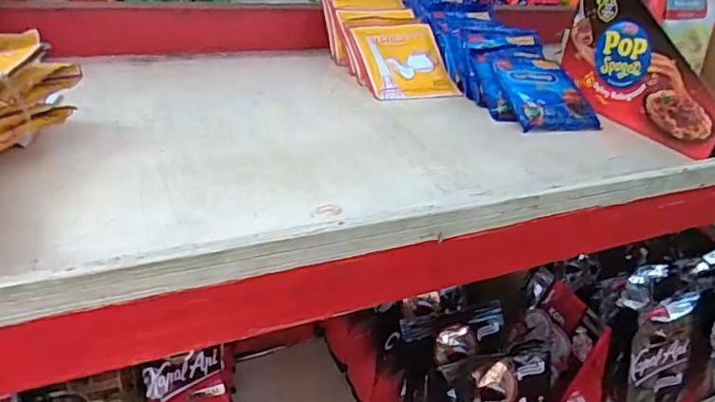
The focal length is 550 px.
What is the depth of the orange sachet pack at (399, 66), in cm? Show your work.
Endpoints: (351, 30), (460, 94)
Physical size ≈ 13.2 cm
Size in pixels = √((460 - 351)² + (94 - 30)²) = 126 px
Depth = focal length · physical size / size in pixels = 550 · 13.2 / 126 = 57.6 cm
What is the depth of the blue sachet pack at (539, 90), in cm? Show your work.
Endpoints: (493, 60), (600, 129)
Physical size ≈ 12.3 cm
Size in pixels = √((600 - 493)² + (129 - 60)²) = 127 px
Depth = focal length · physical size / size in pixels = 550 · 12.3 / 127 = 53.3 cm
